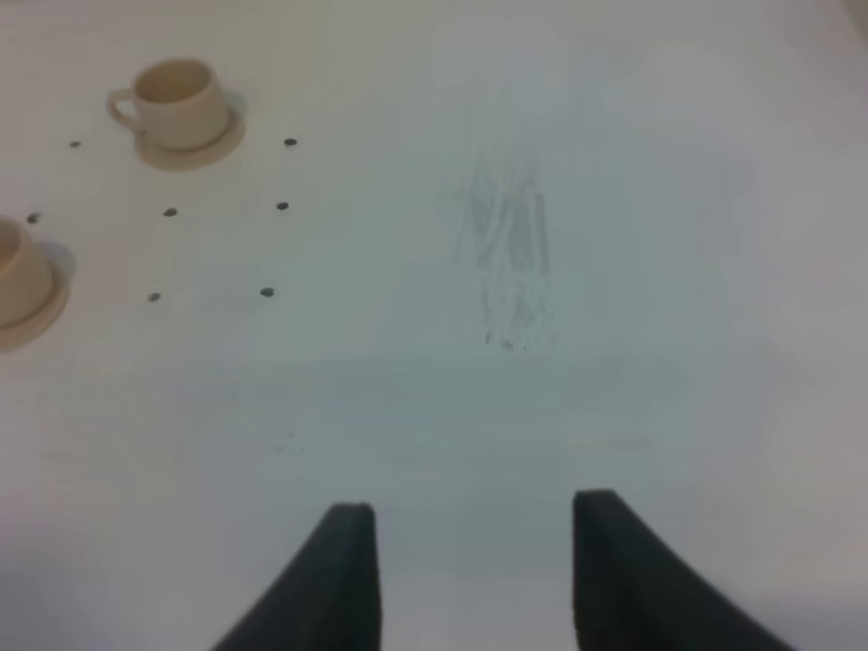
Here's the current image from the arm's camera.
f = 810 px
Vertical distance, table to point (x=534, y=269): 0.0 cm.
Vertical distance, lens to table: 32.2 cm.
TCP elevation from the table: 20.9 cm.
